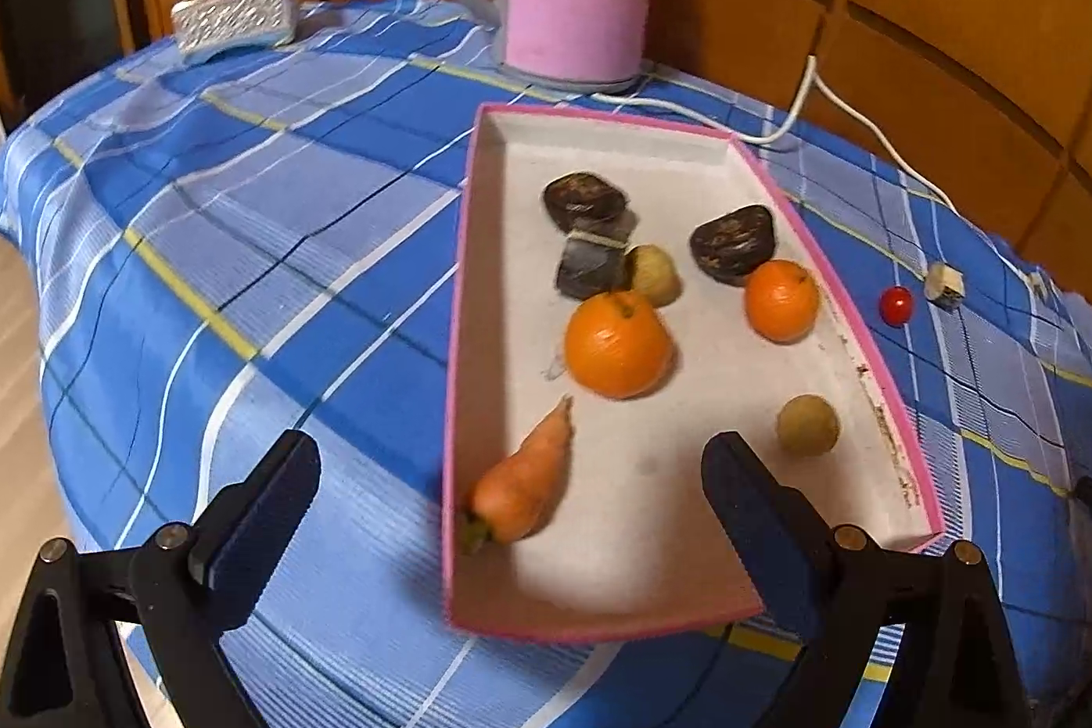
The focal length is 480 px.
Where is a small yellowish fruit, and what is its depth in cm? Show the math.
Position in the image: (652, 273)
Edges: (640, 245), (664, 306)
Apparent size = √((664 − 640)² + (306 − 245)²) = 66 px
Real size ≈ 3.1 cm
Distance = focal length × real size / apparent size = 480 × 3.1 / 66 = 22.5 cm
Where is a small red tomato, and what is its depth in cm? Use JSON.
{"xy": [895, 306], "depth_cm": 23.5}
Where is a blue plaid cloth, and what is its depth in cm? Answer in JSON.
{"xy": [264, 220], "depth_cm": 25.4}
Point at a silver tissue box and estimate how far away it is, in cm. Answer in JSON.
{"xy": [236, 12], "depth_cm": 46.4}
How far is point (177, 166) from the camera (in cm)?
28.5
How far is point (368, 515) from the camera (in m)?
0.153
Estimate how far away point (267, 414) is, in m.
0.170
